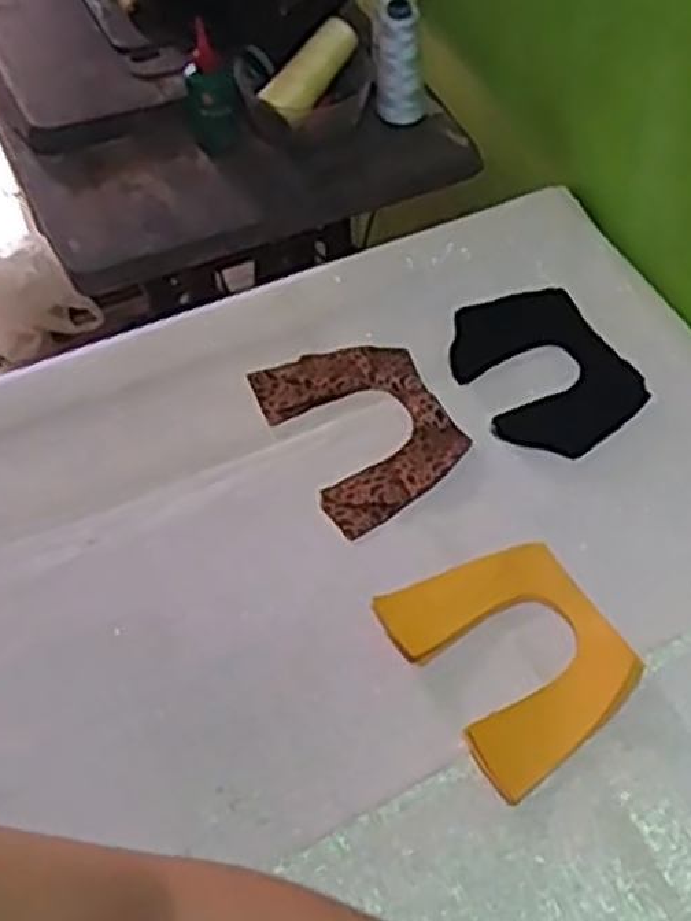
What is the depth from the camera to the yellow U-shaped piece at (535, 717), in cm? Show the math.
Edges: (376, 596), (518, 803)
Real span across the view ≈ 16.1 cm
Span in pixels = sqrt((518 - 376)^2 + (803 - 596)^2) = 251 px
Focal length ≈ 1080 px
Distance = focal length * real span / span in pixels = 1080 * 16.1 / 251 = 69.3 cm
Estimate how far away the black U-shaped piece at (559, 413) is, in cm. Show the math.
Edges: (464, 306), (593, 448)
Real span across the view ≈ 15.0 cm
Span in pixels = sqrt((593 - 464)^2 + (448 - 306)^2) = 192 px
Distance = focal length * real span / span in pixels = 1080 * 15.0 / 192 = 84.4 cm
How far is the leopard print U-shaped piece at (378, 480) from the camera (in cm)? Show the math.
Edges: (303, 355), (401, 511)
Real span across the view ≈ 13.7 cm
Span in pixels = sqrt((401 - 303)^2 + (511 - 355)^2) = 184 px
Distance = focal length * real span / span in pixels = 1080 * 13.7 / 184 = 80.4 cm
